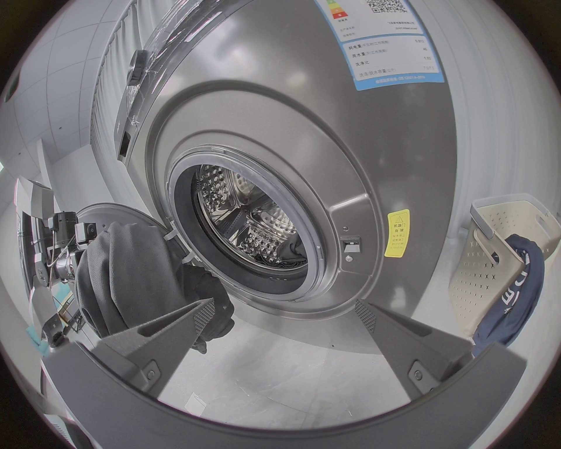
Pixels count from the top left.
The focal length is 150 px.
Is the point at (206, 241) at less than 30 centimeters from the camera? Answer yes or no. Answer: No.
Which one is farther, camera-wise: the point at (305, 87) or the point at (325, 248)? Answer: The point at (325, 248).
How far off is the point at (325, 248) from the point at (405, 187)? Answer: Approximately 10.6 centimeters.
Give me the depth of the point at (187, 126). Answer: Approximately 15.0 centimeters.
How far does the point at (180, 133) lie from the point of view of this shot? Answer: Approximately 16.0 centimeters.
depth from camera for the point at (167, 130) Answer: Approximately 16.4 centimeters.
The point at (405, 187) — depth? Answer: Approximately 9.5 centimeters.
